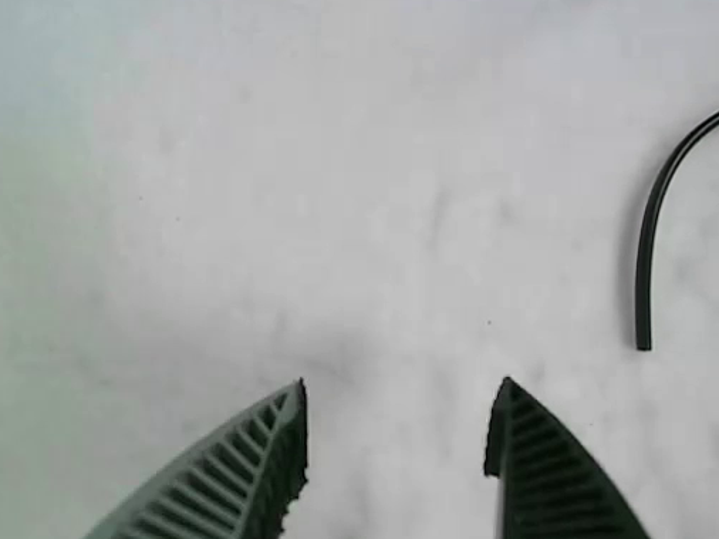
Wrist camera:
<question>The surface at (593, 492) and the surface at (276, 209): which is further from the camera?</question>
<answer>The surface at (276, 209).</answer>
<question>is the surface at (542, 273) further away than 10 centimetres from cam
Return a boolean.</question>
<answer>True</answer>
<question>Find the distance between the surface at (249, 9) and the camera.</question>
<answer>18 centimetres.</answer>
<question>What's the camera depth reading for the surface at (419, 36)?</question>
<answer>17 centimetres.</answer>
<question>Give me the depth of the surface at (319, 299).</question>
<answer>16 centimetres.</answer>
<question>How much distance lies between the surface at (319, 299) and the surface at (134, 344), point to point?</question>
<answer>5 centimetres.</answer>
